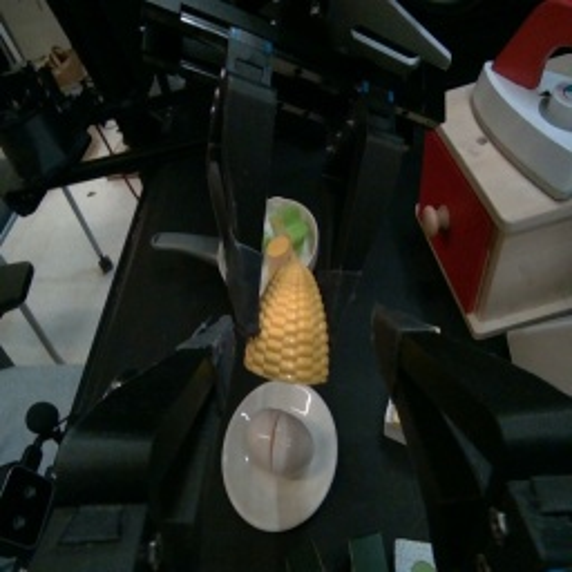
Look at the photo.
- Am I right that the point near (x=280, y=450) is closer to the camera than pixel (x=432, y=188), or not? Return a boolean.
- True
- how far is pixel (x=175, y=378) from the point near (x=280, y=450) in real life
In cm, please. Use a full sentence.
- A string stretched from the point near (x=280, y=450) to pixel (x=175, y=378) would measure 18.8 centimeters.
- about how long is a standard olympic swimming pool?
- an olympic swimming pool is 50 metres long.
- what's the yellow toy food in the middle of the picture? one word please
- corn
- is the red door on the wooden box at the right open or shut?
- shut
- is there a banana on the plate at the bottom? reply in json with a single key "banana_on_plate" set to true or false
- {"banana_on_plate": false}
- Estimate depth: pixel (x=32, y=204). In cm, please. Use a full sentence.
- In this image, the depth of pixel (x=32, y=204) is roughly 59.7 centimeters.
